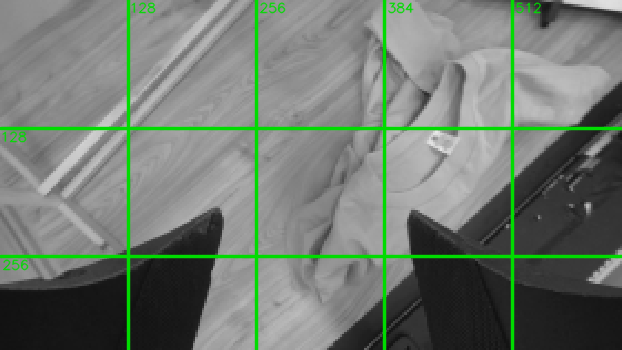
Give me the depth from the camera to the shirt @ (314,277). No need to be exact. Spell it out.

Thirty-nine centimetres

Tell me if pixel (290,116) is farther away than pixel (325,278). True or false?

True

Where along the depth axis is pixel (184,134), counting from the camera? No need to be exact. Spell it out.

Forty-nine centimetres

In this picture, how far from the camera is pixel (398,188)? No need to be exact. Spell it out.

Thirty-nine centimetres

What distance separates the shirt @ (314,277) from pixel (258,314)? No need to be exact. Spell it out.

Eleven centimetres

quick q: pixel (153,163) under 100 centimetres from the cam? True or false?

True

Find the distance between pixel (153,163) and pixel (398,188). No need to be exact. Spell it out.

Thirty-seven centimetres

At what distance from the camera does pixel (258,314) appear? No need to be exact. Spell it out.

Forty-four centimetres

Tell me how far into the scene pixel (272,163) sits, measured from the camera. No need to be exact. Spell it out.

Forty-seven centimetres

